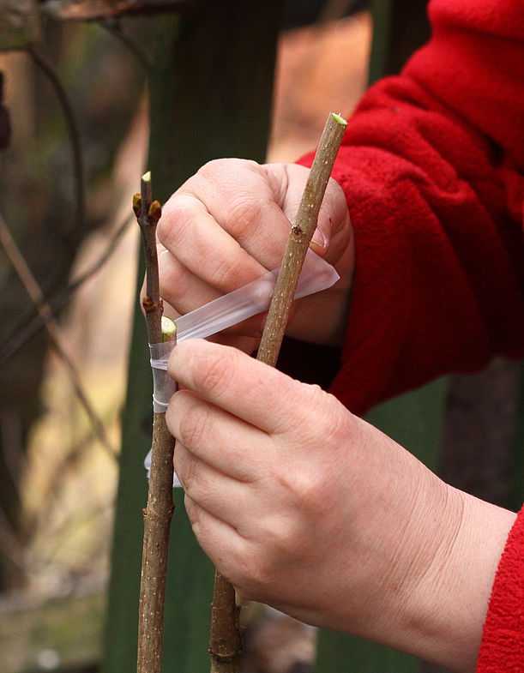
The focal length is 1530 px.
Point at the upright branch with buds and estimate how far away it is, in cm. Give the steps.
Location: (269, 357)
Edges: (213, 669), (334, 112)
Size in pixels = √((334 - 213)² + (669 - 112)²) = 570 px
True size ≈ 27.0 cm
Distance from the camera = focal length × true size / size in pixels = 1530 × 27.0 / 570 = 72.5 cm
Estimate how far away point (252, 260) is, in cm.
78.6
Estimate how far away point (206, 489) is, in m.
0.733
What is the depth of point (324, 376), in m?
0.964
